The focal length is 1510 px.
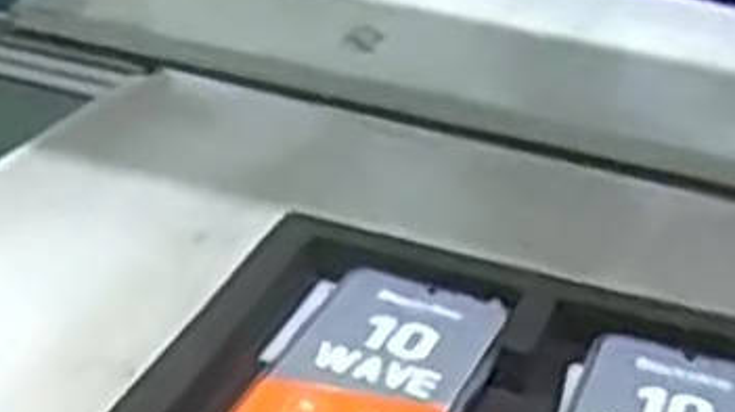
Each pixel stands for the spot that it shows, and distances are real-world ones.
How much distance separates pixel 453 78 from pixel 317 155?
0.20 metres

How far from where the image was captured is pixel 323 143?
0.95 m

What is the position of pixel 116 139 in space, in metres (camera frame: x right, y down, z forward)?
(-0.158, -0.042, 0.950)

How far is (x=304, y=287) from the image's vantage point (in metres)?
0.68

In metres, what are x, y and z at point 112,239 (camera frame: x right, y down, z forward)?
(-0.136, 0.018, 0.803)

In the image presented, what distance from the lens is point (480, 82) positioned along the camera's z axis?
1.11 meters

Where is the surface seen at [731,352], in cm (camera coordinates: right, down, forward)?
(15.4, 6.2, 64.6)

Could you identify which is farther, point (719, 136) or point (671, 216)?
point (719, 136)

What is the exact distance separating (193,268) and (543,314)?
0.714 ft

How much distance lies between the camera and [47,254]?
0.79 meters

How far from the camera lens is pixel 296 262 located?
68.6 cm

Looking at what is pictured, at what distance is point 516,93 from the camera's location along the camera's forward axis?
110.7cm

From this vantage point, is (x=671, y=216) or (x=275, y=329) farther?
(x=671, y=216)

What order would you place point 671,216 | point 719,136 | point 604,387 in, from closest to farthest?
point 604,387 < point 671,216 < point 719,136

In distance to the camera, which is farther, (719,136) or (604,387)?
(719,136)

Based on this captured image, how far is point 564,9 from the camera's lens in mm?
1203

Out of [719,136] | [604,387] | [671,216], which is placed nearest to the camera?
[604,387]

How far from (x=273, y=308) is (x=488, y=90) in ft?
1.58

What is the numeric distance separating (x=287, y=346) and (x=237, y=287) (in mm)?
37

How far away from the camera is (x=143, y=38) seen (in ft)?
3.57

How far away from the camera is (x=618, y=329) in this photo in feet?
2.18

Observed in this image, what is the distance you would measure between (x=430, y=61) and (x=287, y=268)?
0.46 metres

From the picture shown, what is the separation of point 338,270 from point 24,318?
6.81 inches
